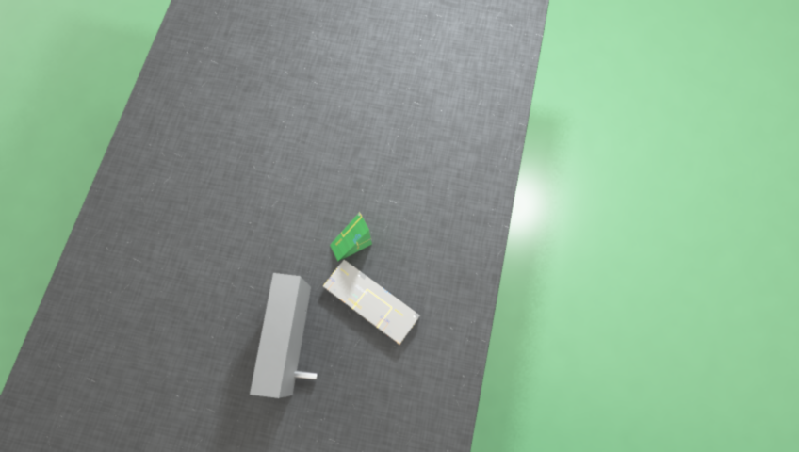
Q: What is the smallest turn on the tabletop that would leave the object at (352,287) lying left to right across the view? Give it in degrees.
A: 36
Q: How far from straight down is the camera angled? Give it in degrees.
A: 16
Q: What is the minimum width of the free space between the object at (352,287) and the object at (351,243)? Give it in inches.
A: 0.3
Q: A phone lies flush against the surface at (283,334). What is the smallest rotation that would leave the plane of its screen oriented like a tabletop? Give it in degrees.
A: 0
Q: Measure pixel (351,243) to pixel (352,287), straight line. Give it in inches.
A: 3.5
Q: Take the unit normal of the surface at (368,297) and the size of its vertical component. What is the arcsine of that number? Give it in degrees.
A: 90
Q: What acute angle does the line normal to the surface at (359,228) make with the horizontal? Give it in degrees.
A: 36
